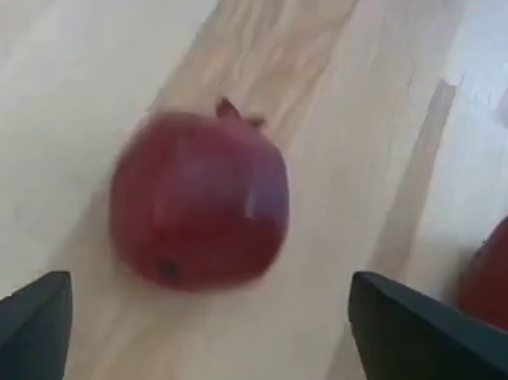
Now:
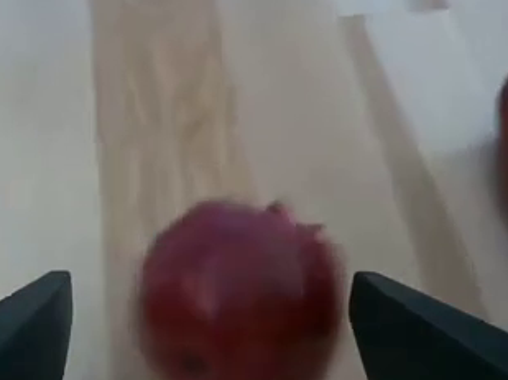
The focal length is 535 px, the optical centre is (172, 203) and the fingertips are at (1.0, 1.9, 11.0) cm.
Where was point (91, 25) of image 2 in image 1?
out of view
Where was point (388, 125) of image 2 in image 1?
[414, 184]
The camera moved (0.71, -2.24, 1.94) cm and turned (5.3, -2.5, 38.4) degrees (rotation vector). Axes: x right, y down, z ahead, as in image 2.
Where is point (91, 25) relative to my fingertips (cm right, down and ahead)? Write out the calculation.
Same point in image 1: out of view, so can't triangulate
Depth by eye ≈ 19.1 cm
Right of the camera = (x − centre x) × depth / focal length = (91 − 172) × 19.1 / 535 = -2.9 cm
Down from the camera = (y − centre y) × depth / focal length = (25 − 203) × 19.1 / 535 = -6.4 cm
Offset = (right, down, depth) − fingertips = (-2.9, -6.4, 19.1) − (1.0, 1.9, 11.0) = (-3.9, -8.3, 8.1) cm
Would closing now pinch that exact spot? no
